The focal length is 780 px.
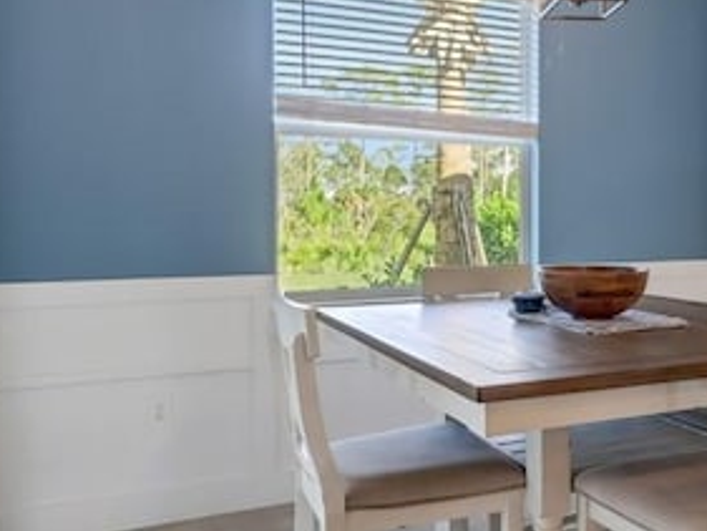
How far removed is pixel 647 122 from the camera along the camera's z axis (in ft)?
12.4

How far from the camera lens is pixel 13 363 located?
9.79ft

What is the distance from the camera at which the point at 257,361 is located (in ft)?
10.5

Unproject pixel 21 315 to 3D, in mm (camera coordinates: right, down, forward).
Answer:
(-1111, 173, 2983)

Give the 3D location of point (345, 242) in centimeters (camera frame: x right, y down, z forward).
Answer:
(-1, -10, 337)

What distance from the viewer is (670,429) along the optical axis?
216cm

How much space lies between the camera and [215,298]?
3163 millimetres

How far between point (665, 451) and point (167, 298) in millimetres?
1929

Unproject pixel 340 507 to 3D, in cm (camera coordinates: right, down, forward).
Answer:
(-2, 50, 167)

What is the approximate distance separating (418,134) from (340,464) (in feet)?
6.27

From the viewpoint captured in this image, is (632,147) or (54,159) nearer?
(54,159)

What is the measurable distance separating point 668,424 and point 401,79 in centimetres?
189

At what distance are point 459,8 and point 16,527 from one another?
266cm

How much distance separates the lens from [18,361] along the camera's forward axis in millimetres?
2987

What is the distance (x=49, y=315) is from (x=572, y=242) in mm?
2195

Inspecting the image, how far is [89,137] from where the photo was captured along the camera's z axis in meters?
3.03

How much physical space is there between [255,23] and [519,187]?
4.44ft

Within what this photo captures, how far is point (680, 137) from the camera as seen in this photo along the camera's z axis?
3829mm

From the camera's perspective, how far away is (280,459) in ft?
10.7

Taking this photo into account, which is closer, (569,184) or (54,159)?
(54,159)
